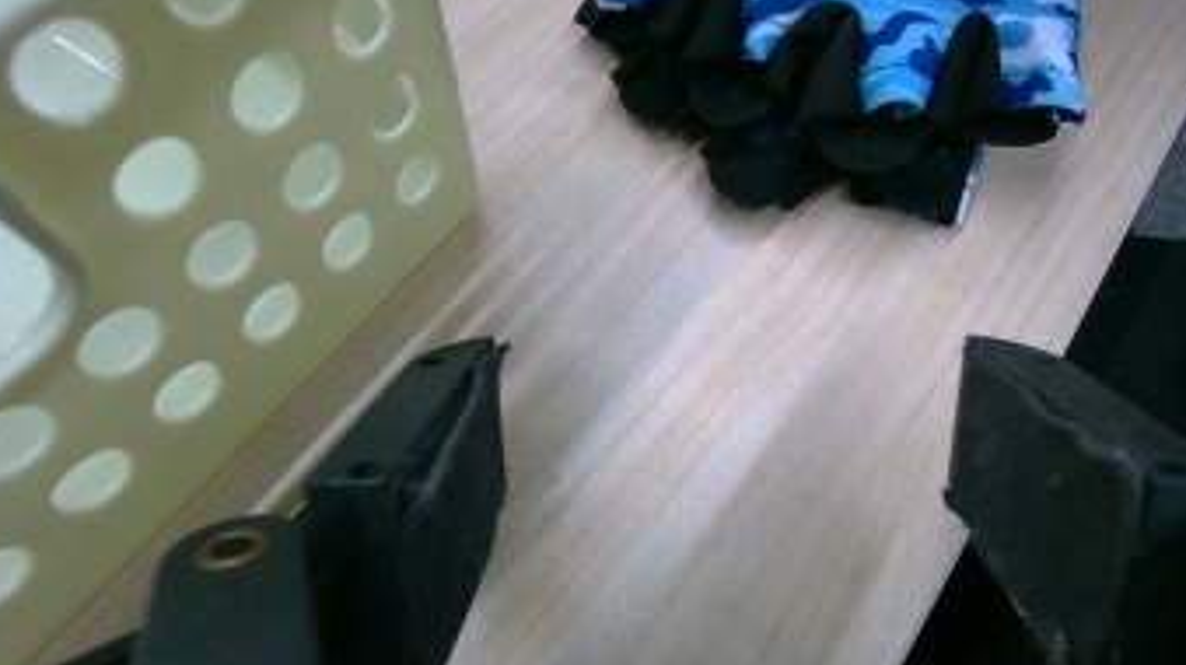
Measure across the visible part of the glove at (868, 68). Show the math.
Actual size ≈ 8.8 cm
Opposite edges: (617, 68), (1075, 68)
Size in the image = 1075 - 617 = 458 px
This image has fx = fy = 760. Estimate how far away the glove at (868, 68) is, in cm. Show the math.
Depth = focal length * actual size / size in the image = 760 * 8.8 / 458 = 14.6 cm
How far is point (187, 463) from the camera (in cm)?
11.0
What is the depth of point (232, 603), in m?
0.057
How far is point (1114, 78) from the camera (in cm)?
16.8
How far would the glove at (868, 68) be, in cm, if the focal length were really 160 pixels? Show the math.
Depth = focal length * actual size / size in the image = 160 * 8.8 / 458 = 3.1 cm
